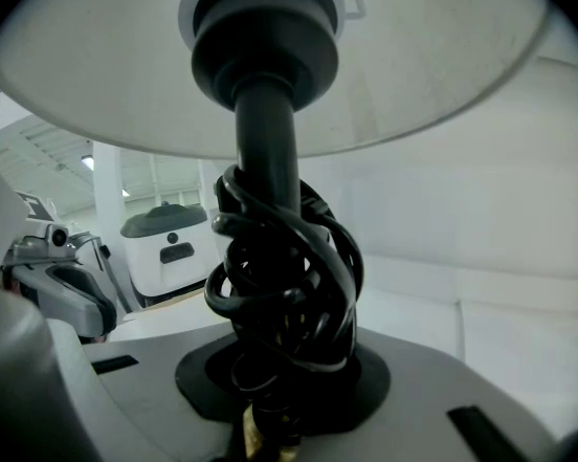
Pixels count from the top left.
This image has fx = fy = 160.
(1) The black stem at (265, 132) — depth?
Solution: ~6.5 cm.
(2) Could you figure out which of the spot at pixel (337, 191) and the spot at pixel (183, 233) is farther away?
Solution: The spot at pixel (183, 233).
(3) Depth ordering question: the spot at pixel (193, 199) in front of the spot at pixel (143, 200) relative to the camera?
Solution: No.
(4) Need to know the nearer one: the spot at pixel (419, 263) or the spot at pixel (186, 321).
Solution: The spot at pixel (419, 263).
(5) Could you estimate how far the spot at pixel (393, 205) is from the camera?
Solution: ~30.7 cm.
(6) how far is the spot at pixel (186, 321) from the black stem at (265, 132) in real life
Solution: ~44.7 cm.
